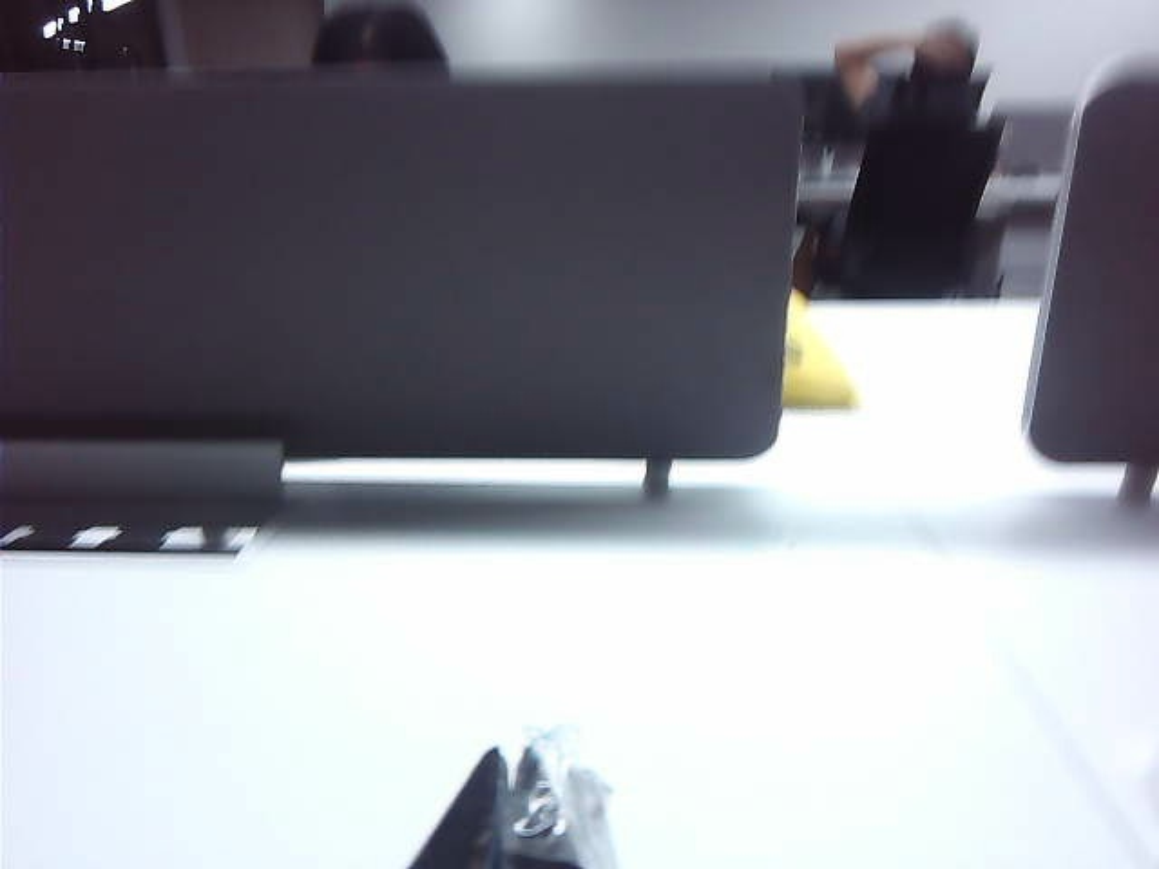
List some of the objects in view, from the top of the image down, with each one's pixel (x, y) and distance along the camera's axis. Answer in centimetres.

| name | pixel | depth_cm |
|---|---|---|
| dark gray desk divider | [361, 263] | 63.7 |
| yellow bag | [815, 377] | 96.7 |
| dark gray desk divider | [1092, 395] | 65.2 |

